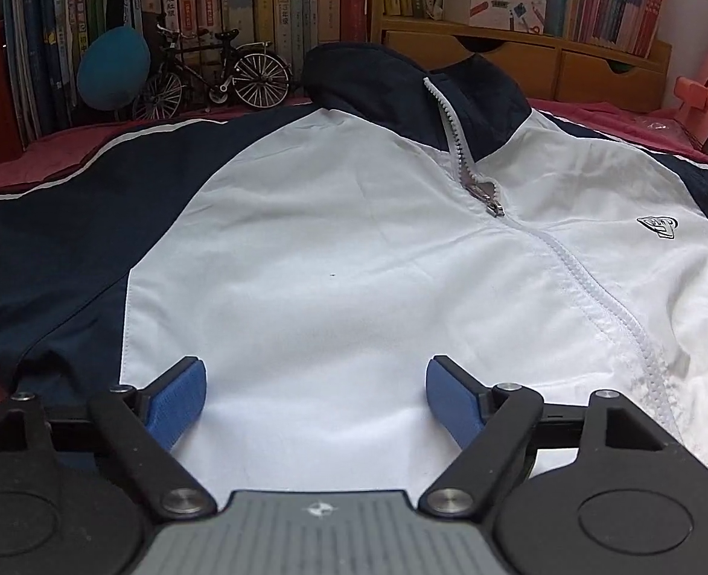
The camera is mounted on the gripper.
Check whether the distance from the camera to the spot at column 186, row 43 is below 20 cm. Answer: no
Depth estimate for the spot at column 631, row 251, please. Answer: The spot at column 631, row 251 is at a depth of 22.4 cm.
Which is closer: the spot at column 107, row 99, the spot at column 399, row 461? Answer: Looking at the spot at column 107, row 99 and the spot at column 399, row 461, the camera sits closer to the spot at column 399, row 461.
i need the depth for the spot at column 375, row 234 Answer: From the look of it, the spot at column 375, row 234 is 21.5 cm from the camera.
Depth to the spot at column 88, row 74, please. Answer: Looking through the camera, the spot at column 88, row 74 is about 30.3 cm away.
what depth is the spot at column 411, row 468 at Answer: From the look of it, the spot at column 411, row 468 is 12.0 cm from the camera.
What's the straight distance from the spot at column 375, row 234 over to the spot at column 411, row 468? Answer: distance from the spot at column 375, row 234 to the spot at column 411, row 468 is roughly 12.2 cm
Not the pixel distance, the real one: how far is the spot at column 186, row 43 from the spot at column 88, row 74? Answer: The 3D distance between the spot at column 186, row 43 and the spot at column 88, row 74 comes to 10.5 cm.
